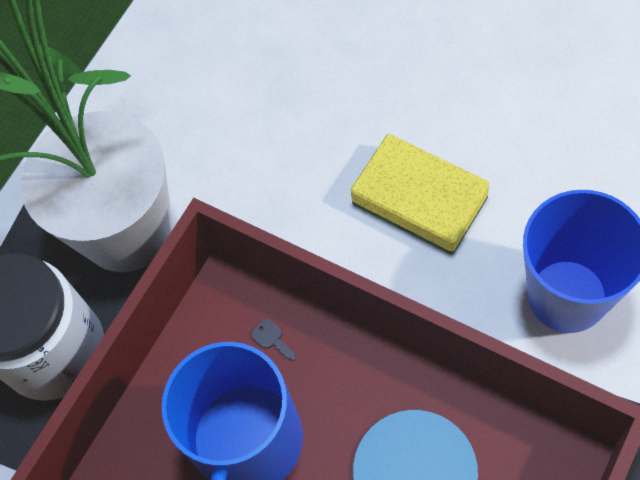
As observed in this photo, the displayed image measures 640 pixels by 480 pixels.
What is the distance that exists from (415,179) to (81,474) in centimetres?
35.9

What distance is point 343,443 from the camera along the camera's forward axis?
785 mm

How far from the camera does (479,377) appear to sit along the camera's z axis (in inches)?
31.38

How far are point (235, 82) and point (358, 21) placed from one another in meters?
0.130

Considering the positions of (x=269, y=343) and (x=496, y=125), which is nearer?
(x=269, y=343)

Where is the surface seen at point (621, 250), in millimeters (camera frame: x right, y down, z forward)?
(230, 8, 771)

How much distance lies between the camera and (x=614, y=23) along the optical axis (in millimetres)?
927

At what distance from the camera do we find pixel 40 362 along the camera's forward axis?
0.747 metres

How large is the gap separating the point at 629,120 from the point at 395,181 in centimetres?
21.7

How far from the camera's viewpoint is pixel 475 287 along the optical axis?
83.3 centimetres

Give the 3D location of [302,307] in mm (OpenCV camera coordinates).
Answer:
(-14, 56, 835)

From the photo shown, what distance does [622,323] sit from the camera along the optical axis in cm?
80.9

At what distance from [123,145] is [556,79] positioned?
38.9 centimetres

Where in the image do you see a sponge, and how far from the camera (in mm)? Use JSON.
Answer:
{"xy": [420, 193], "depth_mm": 842}

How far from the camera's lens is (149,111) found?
93.3 cm

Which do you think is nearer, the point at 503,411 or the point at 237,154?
the point at 503,411

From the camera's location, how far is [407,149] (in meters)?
0.861
